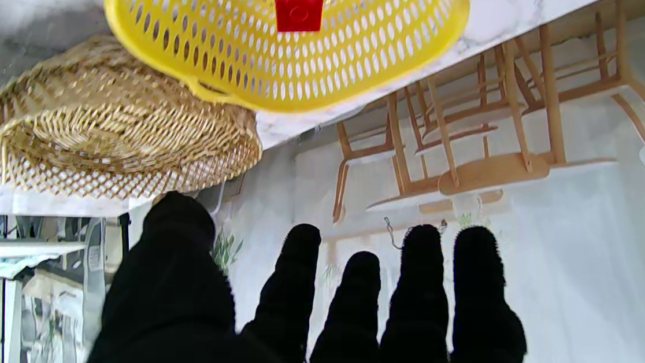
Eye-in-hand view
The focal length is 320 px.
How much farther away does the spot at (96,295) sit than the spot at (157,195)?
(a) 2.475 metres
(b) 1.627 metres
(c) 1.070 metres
c
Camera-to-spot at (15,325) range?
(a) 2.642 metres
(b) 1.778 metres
a
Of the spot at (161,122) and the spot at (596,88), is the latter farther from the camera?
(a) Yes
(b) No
a
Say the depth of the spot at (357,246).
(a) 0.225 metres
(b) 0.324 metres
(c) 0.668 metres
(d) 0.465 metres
c
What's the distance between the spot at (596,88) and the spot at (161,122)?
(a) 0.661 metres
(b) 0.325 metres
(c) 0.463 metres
a
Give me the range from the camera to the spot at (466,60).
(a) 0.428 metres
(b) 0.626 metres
b
